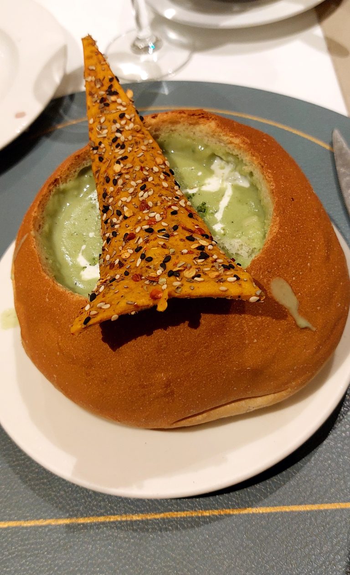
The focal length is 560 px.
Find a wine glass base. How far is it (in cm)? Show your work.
Position in the image: (145, 61)
Edges: (107, 57), (187, 61)
Apparent size = sqrt((187 - 107)**2 + (61 - 57)**2) = 80 px
Real size ~ 7.1 cm
Distance = focal length * real size / apparent size = 560 * 7.1 / 80 = 49.7 cm
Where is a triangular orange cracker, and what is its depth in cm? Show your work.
Position in the image: (145, 216)
Edges: (83, 41), (172, 296)
Apparent size = sqrt((172 - 83)**2 + (296 - 41)**2) = 270 px
Real size ~ 13.0 cm
Distance = focal length * real size / apparent size = 560 * 13.0 / 270 = 27.0 cm
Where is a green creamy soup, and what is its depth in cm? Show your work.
Position in the image: (196, 181)
Edges: (42, 240), (256, 188)
Apparent size = sqrt((256 - 42)**2 + (240 - 188)**2) = 220 px
Real size ~ 12.3 cm
Distance = focal length * real size / apparent size = 560 * 12.3 / 220 = 31.3 cm
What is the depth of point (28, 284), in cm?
28.6
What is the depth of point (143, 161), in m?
0.29
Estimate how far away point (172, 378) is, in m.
0.26
